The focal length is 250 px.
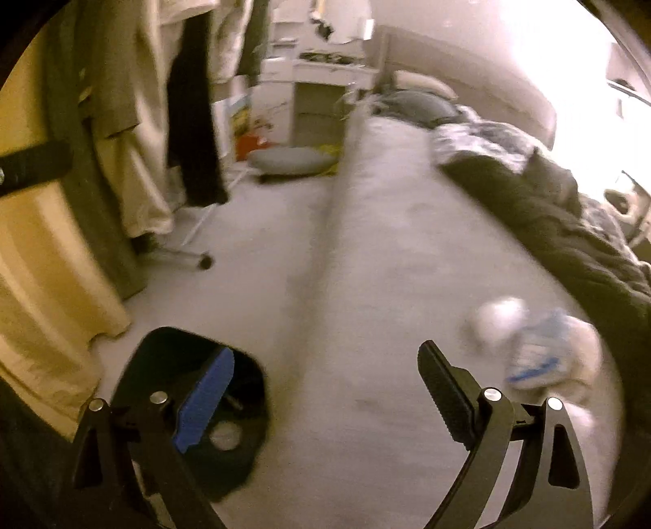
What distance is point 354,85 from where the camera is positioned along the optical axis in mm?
1162

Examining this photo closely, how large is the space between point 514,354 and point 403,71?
162.9cm

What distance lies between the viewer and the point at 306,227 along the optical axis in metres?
0.99

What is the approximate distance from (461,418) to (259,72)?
112.4 cm

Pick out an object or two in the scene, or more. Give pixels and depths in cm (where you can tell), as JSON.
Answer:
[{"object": "yellow curtain", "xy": [37, 265]}, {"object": "grey cushion", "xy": [289, 161], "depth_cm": 123.3}]

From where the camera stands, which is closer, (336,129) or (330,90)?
(330,90)

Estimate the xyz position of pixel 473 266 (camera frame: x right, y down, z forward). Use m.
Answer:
(0.177, -0.009, 0.263)

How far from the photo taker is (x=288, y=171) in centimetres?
123.3

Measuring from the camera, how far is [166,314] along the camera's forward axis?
25.16 inches

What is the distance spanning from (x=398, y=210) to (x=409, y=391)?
0.834ft

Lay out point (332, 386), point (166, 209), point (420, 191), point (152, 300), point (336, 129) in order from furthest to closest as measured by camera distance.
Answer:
point (336, 129) > point (152, 300) > point (166, 209) > point (420, 191) > point (332, 386)

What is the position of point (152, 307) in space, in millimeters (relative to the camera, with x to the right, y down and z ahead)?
(-544, 102, 645)

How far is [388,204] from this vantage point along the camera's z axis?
347 mm

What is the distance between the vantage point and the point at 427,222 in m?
0.32

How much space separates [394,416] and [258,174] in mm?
1369

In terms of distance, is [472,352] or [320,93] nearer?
[472,352]

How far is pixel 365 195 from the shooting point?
37.8cm

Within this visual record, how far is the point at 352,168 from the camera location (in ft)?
1.71
